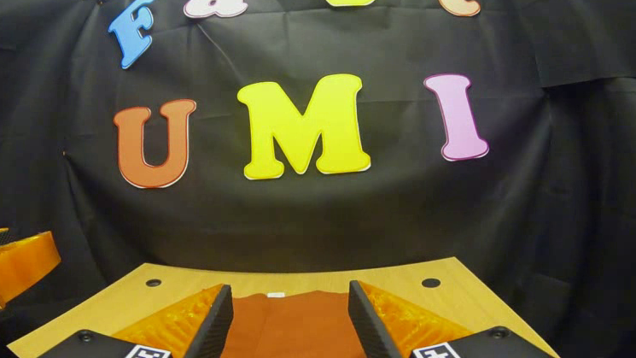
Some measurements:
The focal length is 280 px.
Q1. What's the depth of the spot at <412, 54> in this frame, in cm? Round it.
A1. I'd estimate 65 centimeters.

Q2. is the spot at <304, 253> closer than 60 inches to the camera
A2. yes

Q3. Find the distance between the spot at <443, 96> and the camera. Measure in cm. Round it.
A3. Around 66 centimeters.

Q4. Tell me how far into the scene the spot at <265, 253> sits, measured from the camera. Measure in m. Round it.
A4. Approximately 0.69 meters.

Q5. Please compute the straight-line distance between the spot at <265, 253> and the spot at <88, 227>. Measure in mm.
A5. That's roughly 669 millimeters.

